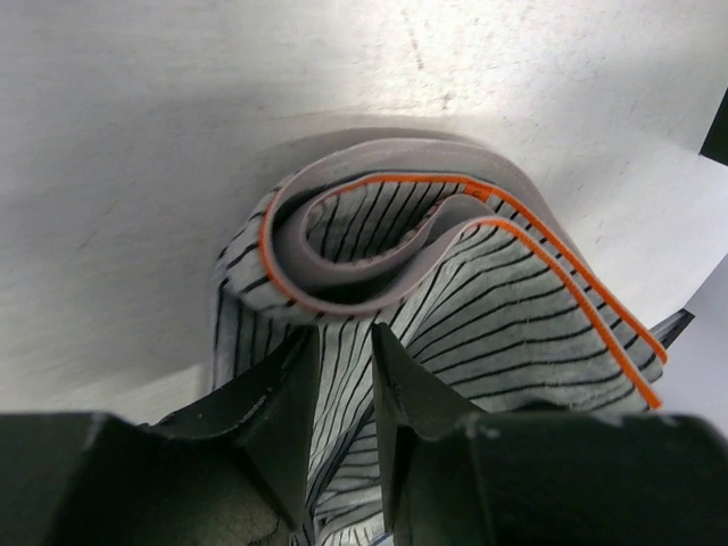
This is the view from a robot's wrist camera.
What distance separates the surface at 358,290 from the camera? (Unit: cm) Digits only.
12.9
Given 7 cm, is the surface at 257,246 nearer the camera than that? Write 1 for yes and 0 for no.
0
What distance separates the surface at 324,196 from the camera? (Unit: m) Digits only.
0.121
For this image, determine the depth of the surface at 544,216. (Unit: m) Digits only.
0.170
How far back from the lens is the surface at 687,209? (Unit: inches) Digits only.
13.4
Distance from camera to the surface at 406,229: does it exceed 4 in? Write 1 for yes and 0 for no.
1
